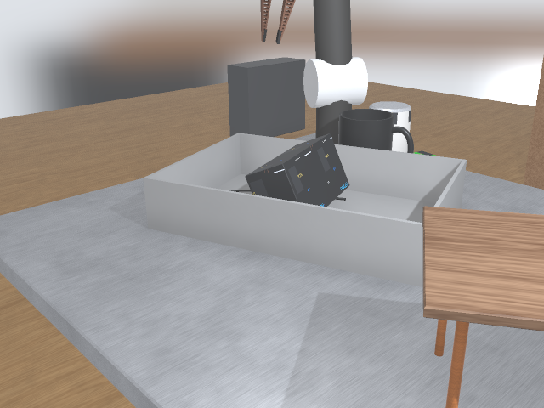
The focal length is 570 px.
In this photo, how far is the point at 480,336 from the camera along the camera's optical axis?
55.2cm

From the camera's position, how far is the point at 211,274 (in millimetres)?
674

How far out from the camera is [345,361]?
518 mm

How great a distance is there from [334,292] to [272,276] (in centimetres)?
7.8

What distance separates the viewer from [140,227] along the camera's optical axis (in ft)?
2.64

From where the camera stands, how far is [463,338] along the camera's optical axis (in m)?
0.36

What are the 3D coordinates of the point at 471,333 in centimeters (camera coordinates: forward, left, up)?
(55.6, -19.4, -12.6)

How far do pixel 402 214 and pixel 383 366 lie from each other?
353 mm

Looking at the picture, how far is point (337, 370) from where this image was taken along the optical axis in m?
0.51

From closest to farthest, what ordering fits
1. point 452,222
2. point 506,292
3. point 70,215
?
point 506,292 → point 452,222 → point 70,215

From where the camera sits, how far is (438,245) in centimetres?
42.4

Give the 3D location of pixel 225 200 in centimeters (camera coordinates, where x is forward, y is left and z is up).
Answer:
(72.2, 5.8, 0.5)

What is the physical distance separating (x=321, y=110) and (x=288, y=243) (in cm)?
38.1

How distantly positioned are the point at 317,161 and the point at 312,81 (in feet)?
0.82

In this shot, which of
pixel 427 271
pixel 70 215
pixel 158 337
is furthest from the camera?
pixel 70 215

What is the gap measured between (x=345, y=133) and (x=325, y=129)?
10.0 cm

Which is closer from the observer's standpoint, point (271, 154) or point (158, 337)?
point (158, 337)

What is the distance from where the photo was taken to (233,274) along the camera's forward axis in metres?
0.67

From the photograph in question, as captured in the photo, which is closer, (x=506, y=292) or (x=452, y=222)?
(x=506, y=292)

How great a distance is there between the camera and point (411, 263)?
0.64m

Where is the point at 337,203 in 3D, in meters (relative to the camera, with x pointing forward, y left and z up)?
(0.870, -0.100, 0.001)

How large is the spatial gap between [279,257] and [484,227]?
0.31 m

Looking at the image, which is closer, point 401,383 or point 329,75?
point 401,383
